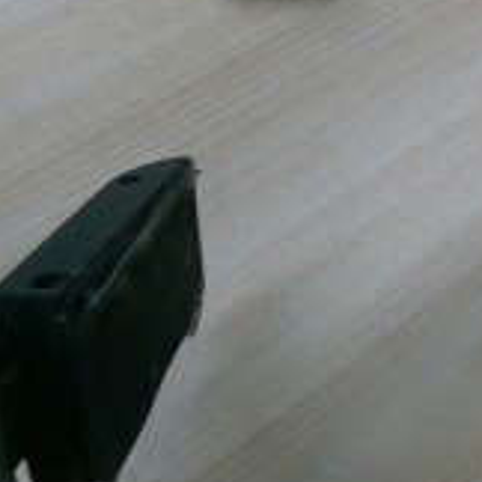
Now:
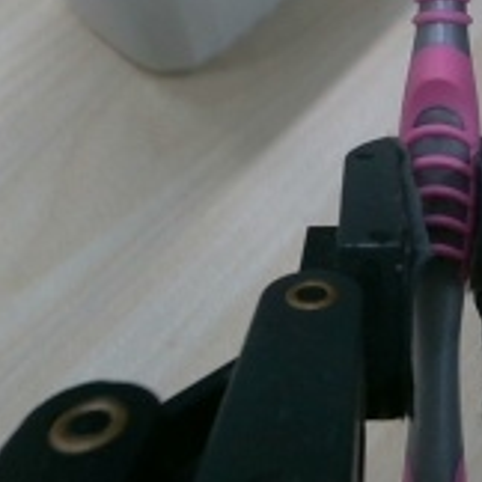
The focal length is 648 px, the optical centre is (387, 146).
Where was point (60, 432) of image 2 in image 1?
on the gripper
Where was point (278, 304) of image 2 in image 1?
on the gripper
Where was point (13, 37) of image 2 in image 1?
out of view
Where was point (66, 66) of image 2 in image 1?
out of view
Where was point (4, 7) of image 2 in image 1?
out of view
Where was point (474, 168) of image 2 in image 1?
on the gripper
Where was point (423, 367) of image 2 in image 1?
on the gripper
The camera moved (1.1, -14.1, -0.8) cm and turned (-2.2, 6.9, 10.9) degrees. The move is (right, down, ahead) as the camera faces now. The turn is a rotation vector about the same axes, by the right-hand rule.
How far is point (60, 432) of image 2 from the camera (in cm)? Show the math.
Match in image 1: it moves with the camera, so can't triangulate
Estimated depth ≈ 5.4 cm
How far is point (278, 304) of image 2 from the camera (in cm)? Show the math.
Match in image 1: it moves with the camera, so can't triangulate
Estimated depth ≈ 6.4 cm
